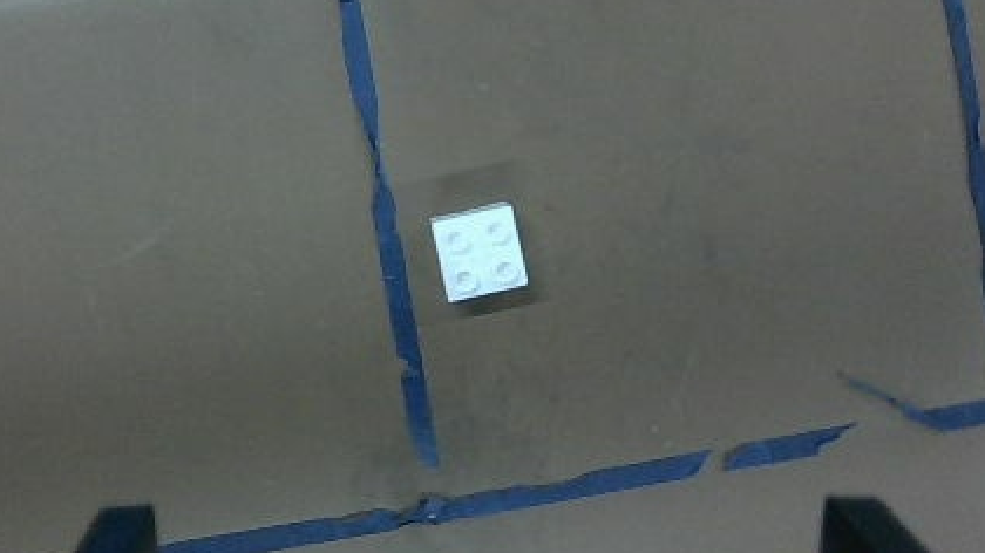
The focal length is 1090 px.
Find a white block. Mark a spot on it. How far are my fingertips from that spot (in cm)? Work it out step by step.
Where the fingertips would meet: pixel (483, 528), depth: about 16.0 cm
White block: pixel (479, 251), depth: about 41.8 cm
Ahead = object depth - fingertip depth = 41.8 - 16.0 = 25.8 cm
Right of the fingertips: about 1.7 cm
Down from the fingertips: about -1.3 cm
Total distance = sqrt(ahead^2 + right^2 + down^2) = sqrt(25.8^2 + 1.7^2 + (-1.3)^2) = 25.9 cm
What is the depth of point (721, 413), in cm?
44.0
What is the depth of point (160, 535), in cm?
44.3
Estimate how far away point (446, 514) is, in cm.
44.1
